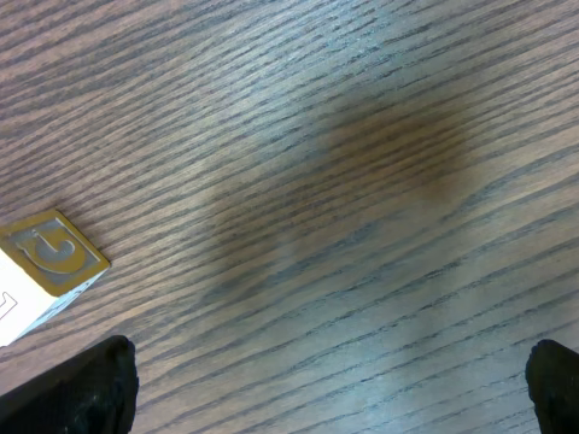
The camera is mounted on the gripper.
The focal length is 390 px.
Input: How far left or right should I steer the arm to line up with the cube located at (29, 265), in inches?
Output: left by 3.9 inches
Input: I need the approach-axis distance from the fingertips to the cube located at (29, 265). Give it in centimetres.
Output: 3.2 centimetres
